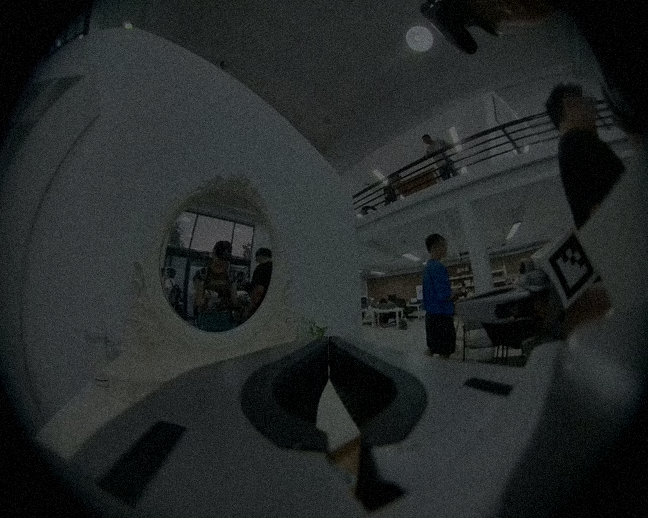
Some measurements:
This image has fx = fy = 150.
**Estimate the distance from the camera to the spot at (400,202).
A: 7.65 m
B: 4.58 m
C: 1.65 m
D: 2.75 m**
D

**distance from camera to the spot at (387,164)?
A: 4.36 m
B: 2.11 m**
A

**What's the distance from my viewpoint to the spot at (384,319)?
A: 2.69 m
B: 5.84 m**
B

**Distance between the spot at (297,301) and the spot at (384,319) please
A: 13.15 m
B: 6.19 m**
B

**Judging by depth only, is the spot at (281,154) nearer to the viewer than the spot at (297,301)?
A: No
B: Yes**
A

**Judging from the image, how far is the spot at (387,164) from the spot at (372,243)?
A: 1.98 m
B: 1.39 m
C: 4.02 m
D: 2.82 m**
D

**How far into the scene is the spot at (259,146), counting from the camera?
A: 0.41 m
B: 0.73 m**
B

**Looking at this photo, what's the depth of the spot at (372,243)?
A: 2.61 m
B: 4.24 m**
B

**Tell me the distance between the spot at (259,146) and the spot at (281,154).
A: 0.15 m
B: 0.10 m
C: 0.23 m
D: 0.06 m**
A

